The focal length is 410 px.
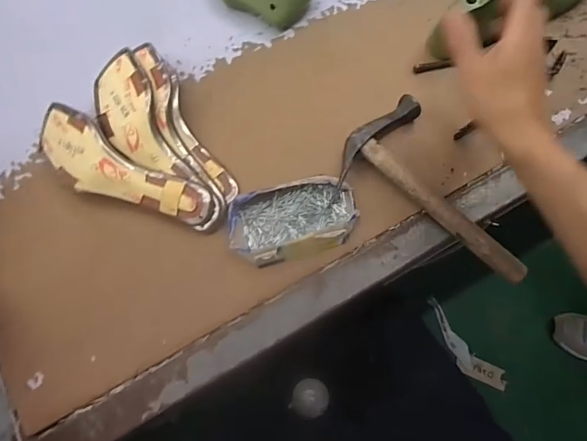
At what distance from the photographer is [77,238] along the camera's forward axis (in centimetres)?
45.0

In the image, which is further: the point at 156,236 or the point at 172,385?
the point at 156,236

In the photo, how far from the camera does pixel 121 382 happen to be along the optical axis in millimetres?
407

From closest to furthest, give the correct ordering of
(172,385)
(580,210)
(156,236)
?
(580,210) < (172,385) < (156,236)

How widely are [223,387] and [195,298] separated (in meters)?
0.34

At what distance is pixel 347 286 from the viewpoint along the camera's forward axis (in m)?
0.43

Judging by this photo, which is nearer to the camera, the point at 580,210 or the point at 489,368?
the point at 580,210

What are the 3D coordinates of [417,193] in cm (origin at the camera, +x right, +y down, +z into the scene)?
(13.1, -2.8, 43.0)

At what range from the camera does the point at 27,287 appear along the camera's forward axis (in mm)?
436

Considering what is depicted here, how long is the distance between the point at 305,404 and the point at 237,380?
0.31m

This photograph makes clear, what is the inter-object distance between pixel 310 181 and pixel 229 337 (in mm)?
182

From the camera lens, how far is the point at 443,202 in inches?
17.13

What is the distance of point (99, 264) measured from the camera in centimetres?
44.2

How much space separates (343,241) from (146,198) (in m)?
0.22

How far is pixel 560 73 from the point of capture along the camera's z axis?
1.601 feet

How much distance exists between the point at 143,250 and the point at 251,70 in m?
0.26

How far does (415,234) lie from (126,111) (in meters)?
0.34

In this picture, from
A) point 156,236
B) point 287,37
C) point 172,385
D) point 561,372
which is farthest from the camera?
point 561,372

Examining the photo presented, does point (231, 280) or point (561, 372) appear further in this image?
point (561, 372)

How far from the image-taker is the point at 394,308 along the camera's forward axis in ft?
2.22

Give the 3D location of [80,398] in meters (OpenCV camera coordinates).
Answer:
(-0.209, 0.175, 0.401)

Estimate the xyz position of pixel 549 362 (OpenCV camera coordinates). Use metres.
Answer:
(0.678, 0.375, 1.079)

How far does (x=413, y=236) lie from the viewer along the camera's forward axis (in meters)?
0.44
